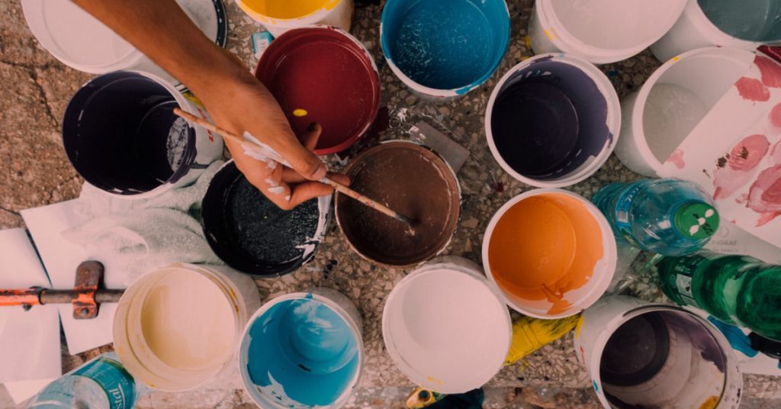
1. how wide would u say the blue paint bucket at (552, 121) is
That'd be about 0.135 m.
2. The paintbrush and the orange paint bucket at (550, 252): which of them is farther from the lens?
The orange paint bucket is farther.
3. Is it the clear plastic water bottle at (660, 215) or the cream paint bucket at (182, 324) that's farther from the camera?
I think the cream paint bucket.
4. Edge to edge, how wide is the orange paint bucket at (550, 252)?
Around 0.132 m across.
